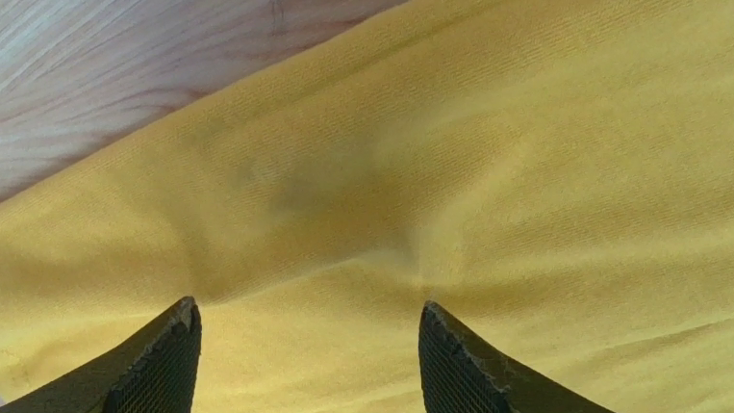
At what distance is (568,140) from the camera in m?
0.13

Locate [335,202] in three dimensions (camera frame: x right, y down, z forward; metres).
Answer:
(-0.007, -0.001, 0.138)

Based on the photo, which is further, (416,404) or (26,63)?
(416,404)

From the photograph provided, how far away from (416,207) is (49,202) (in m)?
0.09

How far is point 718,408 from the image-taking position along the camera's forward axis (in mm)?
171

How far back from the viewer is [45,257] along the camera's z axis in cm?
15.5

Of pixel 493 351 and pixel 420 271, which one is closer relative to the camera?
pixel 493 351

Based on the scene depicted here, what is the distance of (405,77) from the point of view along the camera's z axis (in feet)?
0.39

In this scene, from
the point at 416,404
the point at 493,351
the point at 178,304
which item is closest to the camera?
the point at 493,351

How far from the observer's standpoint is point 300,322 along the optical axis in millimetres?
161

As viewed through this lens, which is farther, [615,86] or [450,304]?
[450,304]

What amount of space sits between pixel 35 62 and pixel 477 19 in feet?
0.30

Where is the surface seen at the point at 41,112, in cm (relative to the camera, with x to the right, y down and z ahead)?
(-7.5, -2.2, 13.8)

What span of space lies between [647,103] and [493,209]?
35 mm

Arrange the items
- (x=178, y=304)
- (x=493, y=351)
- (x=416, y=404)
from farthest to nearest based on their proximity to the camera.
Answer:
(x=416, y=404) > (x=178, y=304) > (x=493, y=351)

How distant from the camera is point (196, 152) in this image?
136mm

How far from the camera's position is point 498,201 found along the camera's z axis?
5.30 inches

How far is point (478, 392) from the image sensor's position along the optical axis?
3.74 inches

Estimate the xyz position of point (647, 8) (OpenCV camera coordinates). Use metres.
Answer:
(0.047, -0.033, 0.110)

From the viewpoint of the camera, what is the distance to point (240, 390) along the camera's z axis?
17.9 cm

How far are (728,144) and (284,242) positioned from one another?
3.62 inches

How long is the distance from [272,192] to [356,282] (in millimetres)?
31

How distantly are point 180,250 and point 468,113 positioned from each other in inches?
3.00
